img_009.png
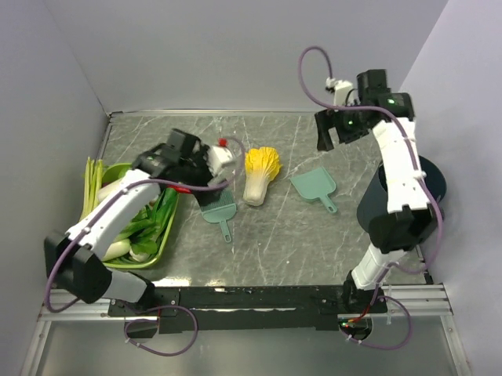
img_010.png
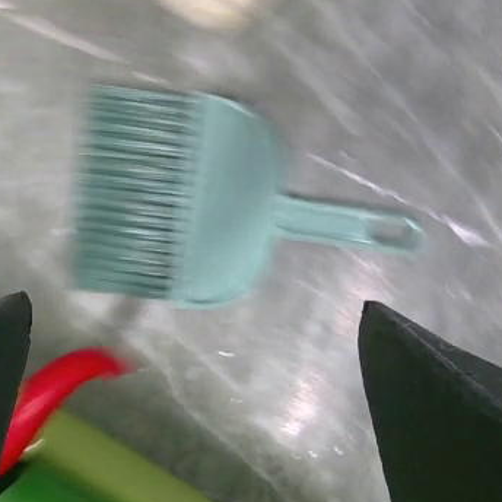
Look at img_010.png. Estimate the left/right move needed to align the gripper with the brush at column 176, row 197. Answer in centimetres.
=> Approximately 1.9 cm left.
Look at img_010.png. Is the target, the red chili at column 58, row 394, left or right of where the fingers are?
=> Hmm, left.
